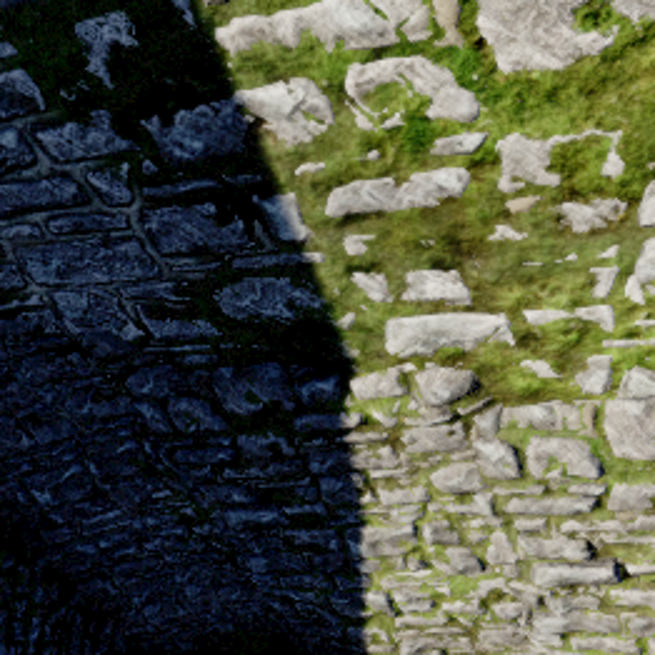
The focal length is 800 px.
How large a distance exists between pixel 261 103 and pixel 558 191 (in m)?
2.00

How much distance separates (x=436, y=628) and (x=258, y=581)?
246 cm

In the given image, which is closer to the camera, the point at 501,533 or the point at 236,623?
the point at 501,533

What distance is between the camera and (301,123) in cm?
561

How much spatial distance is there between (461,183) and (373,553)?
5066 mm

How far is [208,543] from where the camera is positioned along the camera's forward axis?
33.3 feet

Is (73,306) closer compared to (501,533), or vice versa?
(73,306)

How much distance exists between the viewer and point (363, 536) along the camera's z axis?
30.1 ft

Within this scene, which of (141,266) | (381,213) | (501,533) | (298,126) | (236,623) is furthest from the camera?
(236,623)

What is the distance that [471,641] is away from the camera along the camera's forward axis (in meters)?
10.3

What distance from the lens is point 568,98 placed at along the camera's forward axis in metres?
5.17

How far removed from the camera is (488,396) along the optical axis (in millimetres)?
7548

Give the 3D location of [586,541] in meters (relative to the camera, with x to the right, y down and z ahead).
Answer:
(2.71, 2.28, 8.36)

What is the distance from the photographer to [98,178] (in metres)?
6.29

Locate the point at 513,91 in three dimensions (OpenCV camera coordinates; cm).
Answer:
(105, -128, 520)

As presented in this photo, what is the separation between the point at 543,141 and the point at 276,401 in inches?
140

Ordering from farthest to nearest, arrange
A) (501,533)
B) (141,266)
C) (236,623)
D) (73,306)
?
1. (236,623)
2. (501,533)
3. (73,306)
4. (141,266)

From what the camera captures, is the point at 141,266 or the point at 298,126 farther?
the point at 141,266

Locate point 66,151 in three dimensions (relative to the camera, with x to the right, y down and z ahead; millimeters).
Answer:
(-1921, -1213, 6131)

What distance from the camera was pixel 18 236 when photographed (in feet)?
22.9

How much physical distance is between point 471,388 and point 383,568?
3244mm

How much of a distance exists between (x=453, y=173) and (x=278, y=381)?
287cm

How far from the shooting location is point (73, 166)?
6233 millimetres
